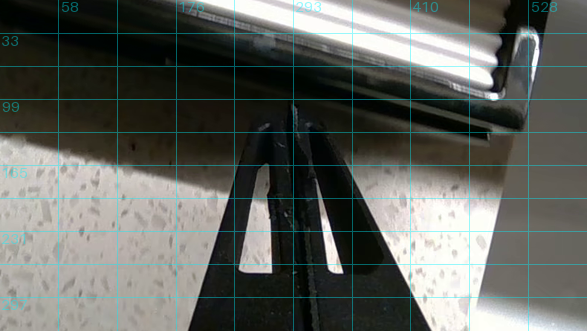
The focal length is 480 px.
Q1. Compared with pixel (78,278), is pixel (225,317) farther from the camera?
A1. Nope

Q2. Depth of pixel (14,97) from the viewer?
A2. 16.1 centimetres

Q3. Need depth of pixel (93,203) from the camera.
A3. 16.7 centimetres

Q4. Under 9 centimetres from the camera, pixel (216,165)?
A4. Nope

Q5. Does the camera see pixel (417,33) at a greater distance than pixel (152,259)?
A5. Nope

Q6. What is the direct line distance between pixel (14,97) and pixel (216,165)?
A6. 7.6 centimetres

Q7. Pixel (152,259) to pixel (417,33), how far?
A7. 11.7 centimetres

